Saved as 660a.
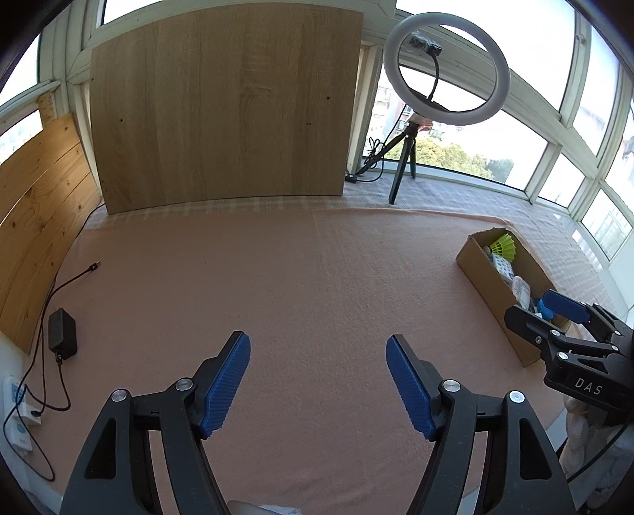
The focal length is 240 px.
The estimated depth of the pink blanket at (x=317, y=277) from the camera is 0.36 metres.
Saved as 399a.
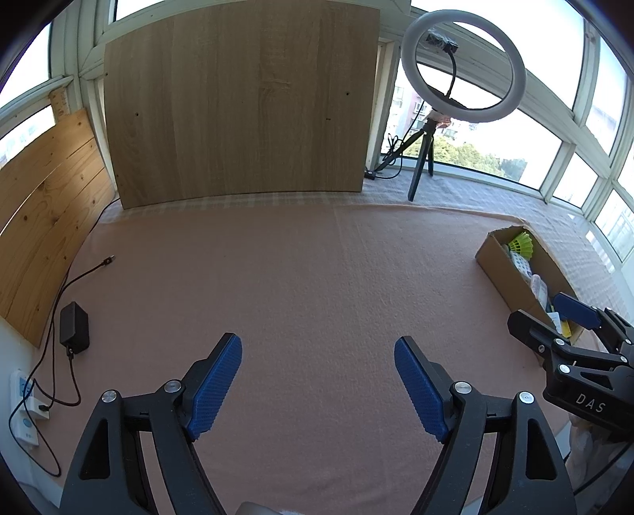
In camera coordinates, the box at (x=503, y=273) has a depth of 0.33 metres.
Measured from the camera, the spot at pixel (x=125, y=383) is 0.21 metres away.
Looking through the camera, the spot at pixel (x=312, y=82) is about 0.34 metres away.
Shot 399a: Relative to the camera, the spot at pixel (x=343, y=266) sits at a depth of 0.36 metres.
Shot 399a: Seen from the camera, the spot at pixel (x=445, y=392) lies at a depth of 0.07 metres.
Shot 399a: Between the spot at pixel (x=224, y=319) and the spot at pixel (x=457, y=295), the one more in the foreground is the spot at pixel (x=224, y=319).
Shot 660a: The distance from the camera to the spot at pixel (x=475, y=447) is 0.20 metres.
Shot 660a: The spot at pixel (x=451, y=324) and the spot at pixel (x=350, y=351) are 0.17 metres apart.
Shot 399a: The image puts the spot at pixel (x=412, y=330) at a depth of 0.30 metres.
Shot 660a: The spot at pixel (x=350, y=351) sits 0.29 metres from the camera.
